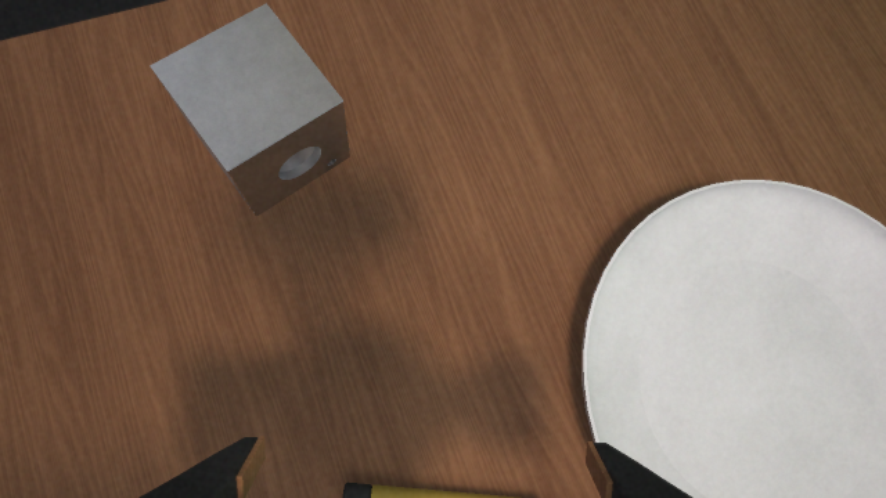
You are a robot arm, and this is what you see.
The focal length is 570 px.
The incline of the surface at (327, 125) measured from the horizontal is 90°.
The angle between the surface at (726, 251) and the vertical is 74°.
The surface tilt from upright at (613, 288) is 59°.
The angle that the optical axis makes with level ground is 73°.
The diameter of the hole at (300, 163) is 26 millimeters.
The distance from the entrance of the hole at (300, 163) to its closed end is 5 millimeters.
